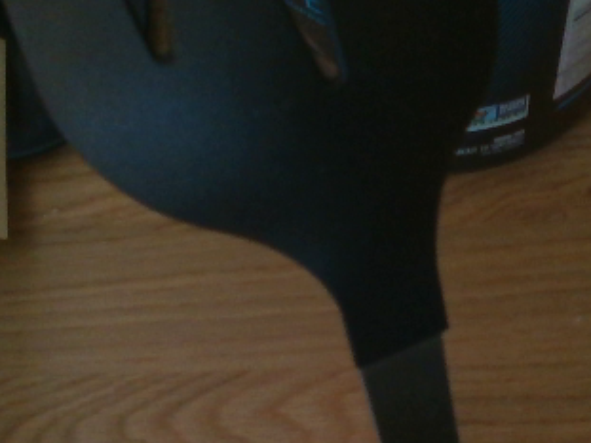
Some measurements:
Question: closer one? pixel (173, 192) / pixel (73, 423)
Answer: Pixel (173, 192)

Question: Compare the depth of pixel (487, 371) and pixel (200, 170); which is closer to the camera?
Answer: Pixel (200, 170)

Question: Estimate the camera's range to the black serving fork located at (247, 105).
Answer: About 5.6 inches

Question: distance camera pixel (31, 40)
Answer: About 5.8 inches

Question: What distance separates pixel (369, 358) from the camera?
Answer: About 6.6 inches

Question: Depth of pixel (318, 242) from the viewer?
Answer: About 6.1 inches

